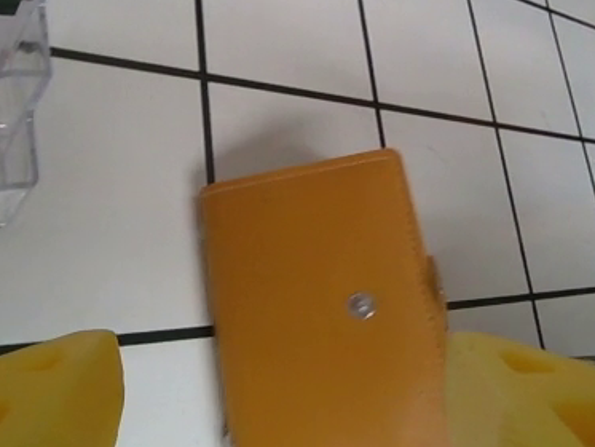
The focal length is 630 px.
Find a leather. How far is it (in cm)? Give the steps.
Position in the image: (332, 391)
Edges: (216, 334), (443, 304)
Span in the image = sqrt((443 - 216)^2 + (334 - 304)^2) = 229 px
Physical span: about 8.0 cm
Distance = focal length * physical span / span in the image = 630 * 8.0 / 229 = 22.0 cm
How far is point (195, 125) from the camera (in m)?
0.250
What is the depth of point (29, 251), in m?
0.199
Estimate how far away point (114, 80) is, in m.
0.235
